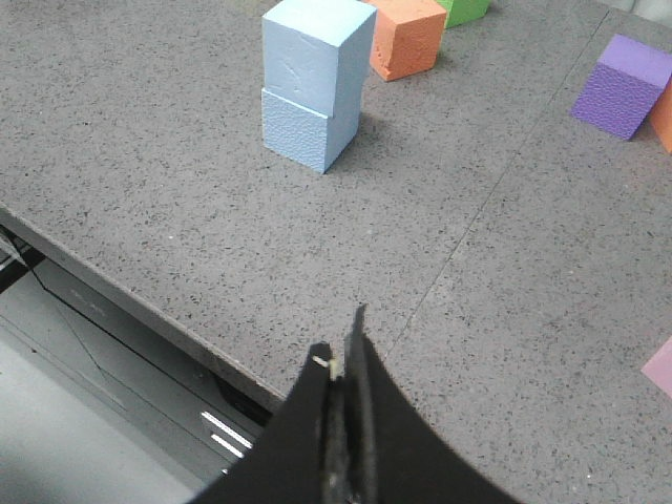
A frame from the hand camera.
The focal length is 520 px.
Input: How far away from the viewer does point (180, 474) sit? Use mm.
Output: ~1030 mm
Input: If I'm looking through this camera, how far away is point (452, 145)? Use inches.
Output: ~18.3 in
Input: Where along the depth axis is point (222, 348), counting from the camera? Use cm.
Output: ~33.0 cm
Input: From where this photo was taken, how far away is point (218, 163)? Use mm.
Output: ~429 mm
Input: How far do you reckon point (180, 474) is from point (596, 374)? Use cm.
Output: ~91.7 cm
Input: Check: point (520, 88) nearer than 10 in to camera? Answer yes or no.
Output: no
